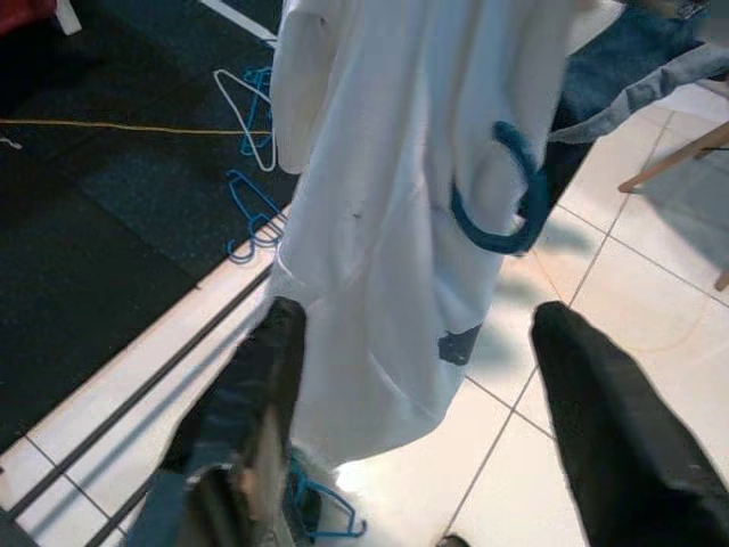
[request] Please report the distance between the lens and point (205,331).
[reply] About 0.849 meters
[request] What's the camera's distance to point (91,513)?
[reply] About 0.706 meters
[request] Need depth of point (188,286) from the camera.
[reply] About 0.916 meters
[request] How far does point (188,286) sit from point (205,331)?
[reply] About 0.119 meters
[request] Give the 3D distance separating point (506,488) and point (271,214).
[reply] About 0.733 meters
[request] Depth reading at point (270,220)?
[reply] About 1.023 meters
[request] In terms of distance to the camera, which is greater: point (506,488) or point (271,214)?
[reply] Point (271,214)
